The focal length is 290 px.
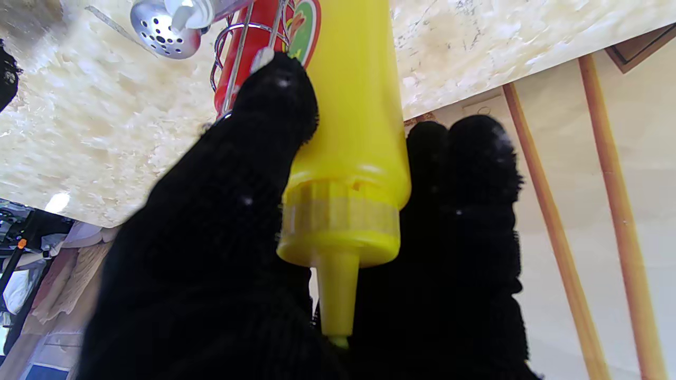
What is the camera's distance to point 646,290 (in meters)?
0.20

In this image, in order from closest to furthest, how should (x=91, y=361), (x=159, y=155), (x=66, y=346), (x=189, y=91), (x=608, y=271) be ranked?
1. (x=91, y=361)
2. (x=608, y=271)
3. (x=189, y=91)
4. (x=159, y=155)
5. (x=66, y=346)

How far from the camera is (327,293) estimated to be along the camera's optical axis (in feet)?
0.31

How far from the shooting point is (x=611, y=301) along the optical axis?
0.668ft

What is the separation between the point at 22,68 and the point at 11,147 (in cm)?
22.2

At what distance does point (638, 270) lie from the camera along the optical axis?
20.3 cm

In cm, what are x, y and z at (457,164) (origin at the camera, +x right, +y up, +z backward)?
(3.9, 1.0, -9.1)

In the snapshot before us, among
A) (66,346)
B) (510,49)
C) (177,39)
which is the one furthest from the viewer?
(66,346)

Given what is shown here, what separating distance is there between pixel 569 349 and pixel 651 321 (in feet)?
0.18

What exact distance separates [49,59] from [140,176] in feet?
0.76

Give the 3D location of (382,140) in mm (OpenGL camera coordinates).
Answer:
(17, 19, -102)

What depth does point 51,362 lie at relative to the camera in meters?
0.56

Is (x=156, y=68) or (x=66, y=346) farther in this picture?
(x=66, y=346)

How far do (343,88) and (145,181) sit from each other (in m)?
0.53

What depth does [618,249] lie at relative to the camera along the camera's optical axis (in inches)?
8.44

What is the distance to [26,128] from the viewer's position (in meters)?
0.39

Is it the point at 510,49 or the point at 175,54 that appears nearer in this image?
the point at 175,54

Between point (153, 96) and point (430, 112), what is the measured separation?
1.083ft

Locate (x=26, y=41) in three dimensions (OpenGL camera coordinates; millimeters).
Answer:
(-302, 149, -274)

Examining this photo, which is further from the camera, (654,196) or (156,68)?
(156,68)

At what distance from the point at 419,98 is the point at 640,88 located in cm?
19.5

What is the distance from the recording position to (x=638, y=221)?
0.706 feet

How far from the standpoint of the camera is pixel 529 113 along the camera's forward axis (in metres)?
0.30
